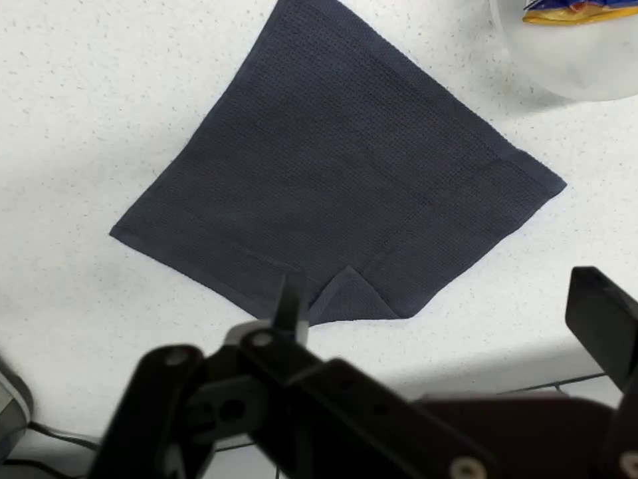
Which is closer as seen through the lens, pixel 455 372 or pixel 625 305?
pixel 625 305

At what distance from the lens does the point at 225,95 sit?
1.564 feet

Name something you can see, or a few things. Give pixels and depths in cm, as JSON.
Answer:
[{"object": "towel", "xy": [316, 153], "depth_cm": 50.4}]

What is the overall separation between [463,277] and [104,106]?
435mm

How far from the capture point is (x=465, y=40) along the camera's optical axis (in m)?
0.445

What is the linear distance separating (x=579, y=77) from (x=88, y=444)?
31.32 inches

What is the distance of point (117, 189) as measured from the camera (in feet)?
1.752

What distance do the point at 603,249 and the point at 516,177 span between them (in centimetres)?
15.2

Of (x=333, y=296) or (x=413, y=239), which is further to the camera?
(x=333, y=296)

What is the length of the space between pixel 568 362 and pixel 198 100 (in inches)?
22.63

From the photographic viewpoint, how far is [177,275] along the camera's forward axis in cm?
59.0

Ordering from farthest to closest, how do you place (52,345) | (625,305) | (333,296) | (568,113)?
(52,345), (333,296), (568,113), (625,305)

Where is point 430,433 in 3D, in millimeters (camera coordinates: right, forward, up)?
(18, 77, -31)

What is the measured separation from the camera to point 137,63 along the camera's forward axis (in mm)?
466

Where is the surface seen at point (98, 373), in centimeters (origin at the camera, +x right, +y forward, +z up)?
(-29.7, 67.5, -18.1)

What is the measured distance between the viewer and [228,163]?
51.3cm

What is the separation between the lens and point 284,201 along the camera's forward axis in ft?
1.751

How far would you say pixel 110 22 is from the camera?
0.449m
